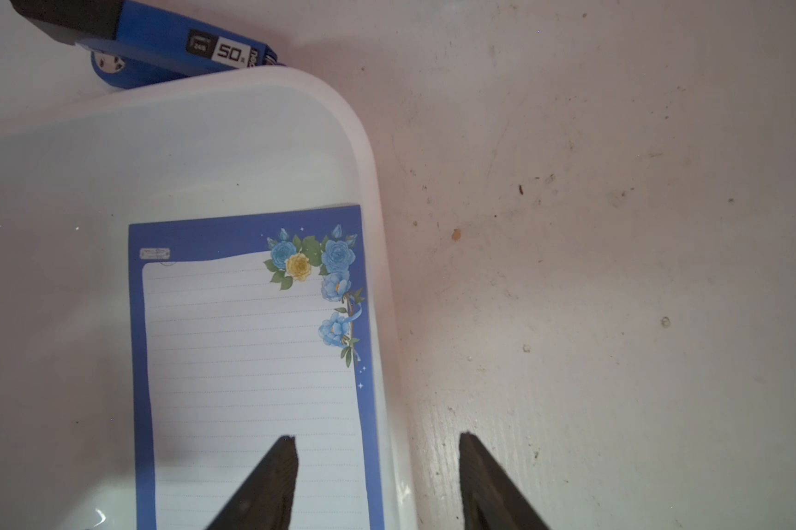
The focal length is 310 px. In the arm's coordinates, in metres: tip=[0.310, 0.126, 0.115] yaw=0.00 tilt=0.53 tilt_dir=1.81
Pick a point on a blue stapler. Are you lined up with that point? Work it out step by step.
Blue stapler: pixel (168, 44)
Where the gripper would land: (403, 370)
Error right in the picture ≈ -0.136 m
Error up in the picture ≈ 0.180 m
Picture right, in the arm's axes = (cos(yaw), sin(yaw)) = (cos(0.00), sin(0.00)) = (1.000, 0.000)
Picture up, in the arm's axes = (-sin(yaw), cos(yaw)) = (0.000, 1.000)
Move = error right × picture right + error up × picture up = -0.136 × (1.000, 0.000) + 0.180 × (0.000, 1.000) = (-0.136, 0.180) m
New position = tip + move = (0.310, 0.126) + (-0.136, 0.180) = (0.174, 0.306) m
Length of the move = √((-0.136)² + 0.180²) = 0.226 m
Lined up (within 0.02 m)? 0.226 ≥ 0.02, so no
